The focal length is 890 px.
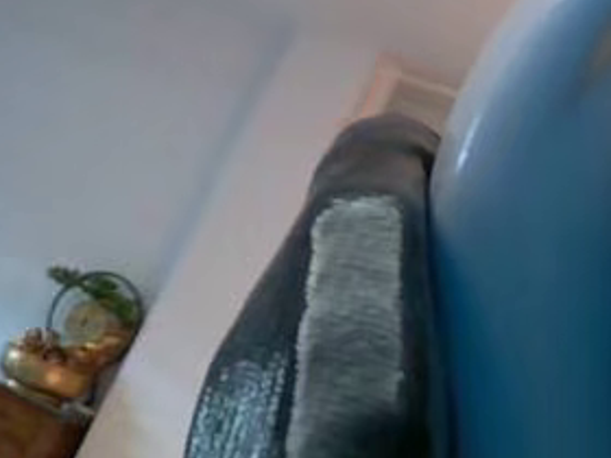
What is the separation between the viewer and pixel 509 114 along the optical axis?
2.76 inches

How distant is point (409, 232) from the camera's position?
0.070 metres

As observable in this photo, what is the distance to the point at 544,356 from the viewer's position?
2.96 inches

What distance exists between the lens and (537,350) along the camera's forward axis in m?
0.075

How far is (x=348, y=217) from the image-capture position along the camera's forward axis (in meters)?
0.074

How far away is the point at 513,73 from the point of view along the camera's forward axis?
0.232 ft

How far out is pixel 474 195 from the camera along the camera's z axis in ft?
0.234

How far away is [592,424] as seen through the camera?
0.257 ft

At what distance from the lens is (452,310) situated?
0.074 metres
